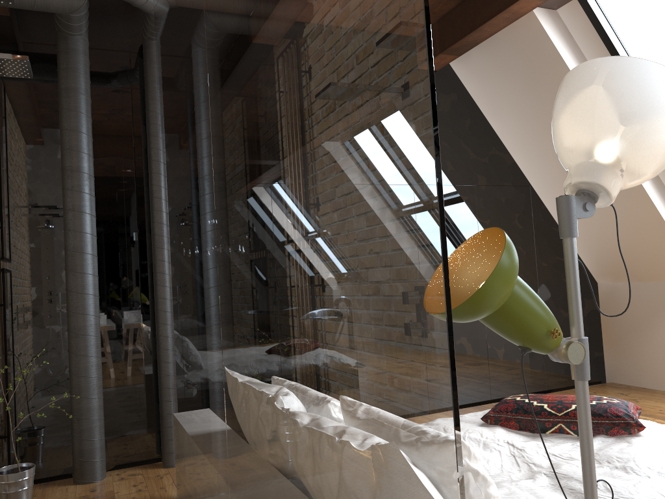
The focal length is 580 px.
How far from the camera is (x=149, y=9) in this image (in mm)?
3620

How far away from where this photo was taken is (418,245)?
32.6 inches

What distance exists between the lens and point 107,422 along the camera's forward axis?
400cm

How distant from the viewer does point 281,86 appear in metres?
1.35

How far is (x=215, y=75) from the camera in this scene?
1.99 metres

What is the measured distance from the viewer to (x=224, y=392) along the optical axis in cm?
204

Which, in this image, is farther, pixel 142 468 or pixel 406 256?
pixel 142 468

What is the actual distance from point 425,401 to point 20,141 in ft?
12.9

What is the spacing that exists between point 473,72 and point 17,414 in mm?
4531

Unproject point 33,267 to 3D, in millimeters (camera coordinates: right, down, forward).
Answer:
(-2017, 120, 3885)

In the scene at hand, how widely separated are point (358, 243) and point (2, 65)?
1.80 m

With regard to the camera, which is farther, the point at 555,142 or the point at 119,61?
the point at 119,61

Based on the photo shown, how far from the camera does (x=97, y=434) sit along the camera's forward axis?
12.3 ft

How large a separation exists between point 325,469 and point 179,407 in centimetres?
208

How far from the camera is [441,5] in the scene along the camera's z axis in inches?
184

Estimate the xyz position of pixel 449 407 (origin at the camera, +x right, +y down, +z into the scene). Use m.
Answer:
(0.16, 0.21, 0.77)

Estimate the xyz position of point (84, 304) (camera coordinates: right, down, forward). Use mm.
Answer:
(-1615, 358, 3754)

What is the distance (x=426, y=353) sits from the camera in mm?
816

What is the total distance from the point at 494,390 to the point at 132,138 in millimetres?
3789

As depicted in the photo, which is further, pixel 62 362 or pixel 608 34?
pixel 608 34

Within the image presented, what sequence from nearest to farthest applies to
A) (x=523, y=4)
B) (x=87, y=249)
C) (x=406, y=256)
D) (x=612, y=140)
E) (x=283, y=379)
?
(x=406, y=256) < (x=612, y=140) < (x=283, y=379) < (x=87, y=249) < (x=523, y=4)

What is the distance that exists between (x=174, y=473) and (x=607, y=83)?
3615mm

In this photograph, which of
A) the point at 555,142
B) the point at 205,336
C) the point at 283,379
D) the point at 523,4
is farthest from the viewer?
the point at 523,4
